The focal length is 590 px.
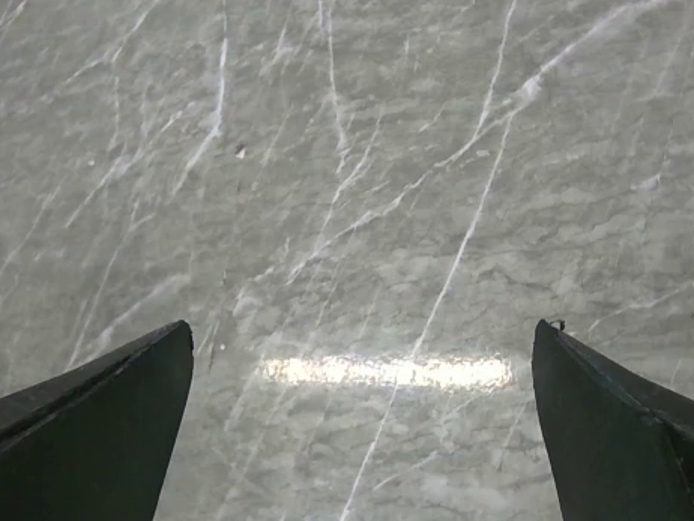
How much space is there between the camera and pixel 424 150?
0.412 meters

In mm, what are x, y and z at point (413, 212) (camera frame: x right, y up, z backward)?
(46, 33, -401)

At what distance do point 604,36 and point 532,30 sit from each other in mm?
49

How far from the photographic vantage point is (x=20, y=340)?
541 mm

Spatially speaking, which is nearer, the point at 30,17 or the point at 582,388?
the point at 582,388

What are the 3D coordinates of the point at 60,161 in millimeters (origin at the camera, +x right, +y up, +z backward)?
(-281, 98, -596)

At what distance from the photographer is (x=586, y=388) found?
0.106 metres

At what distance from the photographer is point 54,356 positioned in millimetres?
515

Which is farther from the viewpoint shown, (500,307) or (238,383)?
(238,383)

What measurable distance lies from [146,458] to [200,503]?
315 millimetres

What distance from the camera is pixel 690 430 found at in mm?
78

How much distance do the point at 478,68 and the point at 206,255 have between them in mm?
250

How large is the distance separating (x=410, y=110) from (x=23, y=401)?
37.0 cm

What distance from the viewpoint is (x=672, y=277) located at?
316 millimetres

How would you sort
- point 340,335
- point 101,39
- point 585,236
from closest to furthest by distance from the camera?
point 585,236, point 340,335, point 101,39

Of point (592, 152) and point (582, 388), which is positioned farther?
point (592, 152)

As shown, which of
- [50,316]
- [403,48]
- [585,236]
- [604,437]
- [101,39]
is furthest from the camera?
[101,39]

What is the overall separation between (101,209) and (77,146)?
0.295 ft

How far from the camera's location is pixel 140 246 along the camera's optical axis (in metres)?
0.509

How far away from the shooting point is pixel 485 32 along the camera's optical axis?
1.378ft

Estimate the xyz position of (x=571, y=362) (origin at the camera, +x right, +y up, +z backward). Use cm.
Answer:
(4.5, -2.0, -11.6)

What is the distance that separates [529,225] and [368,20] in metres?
0.225

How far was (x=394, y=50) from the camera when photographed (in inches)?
17.79
